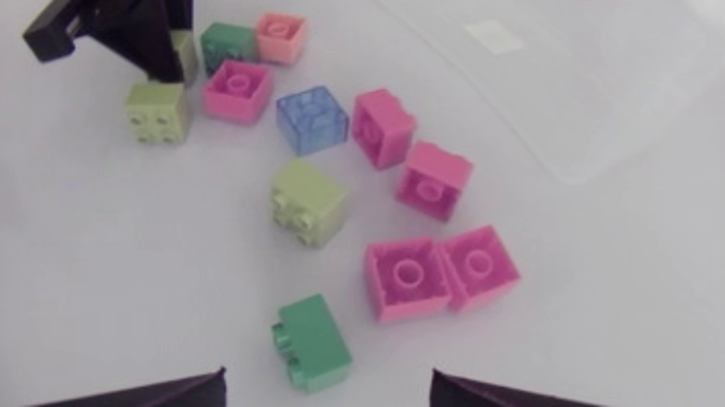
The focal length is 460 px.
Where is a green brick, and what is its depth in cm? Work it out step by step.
Pixel: (304, 334)
Edges: (282, 357), (338, 334)
Size in pixels = √((338 − 282)² + (357 − 334)²) = 61 px
Physical size ≈ 2.4 cm
Distance = focal length × physical size ÷ size in pixels = 460 × 2.4 ÷ 61 = 18.1 cm
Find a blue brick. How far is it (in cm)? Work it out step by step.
Pixel: (314, 117)
Edges: (281, 131), (343, 110)
Size in pixels = √((343 − 281)² + (131 − 110)²) = 65 px
Physical size ≈ 3.6 cm
Distance = focal length × physical size ÷ size in pixels = 460 × 3.6 ÷ 65 = 25.5 cm
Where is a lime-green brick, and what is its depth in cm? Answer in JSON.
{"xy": [159, 112], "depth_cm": 23.0}
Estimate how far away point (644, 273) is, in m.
0.235
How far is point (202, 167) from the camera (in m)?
0.249
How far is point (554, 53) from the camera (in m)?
0.322
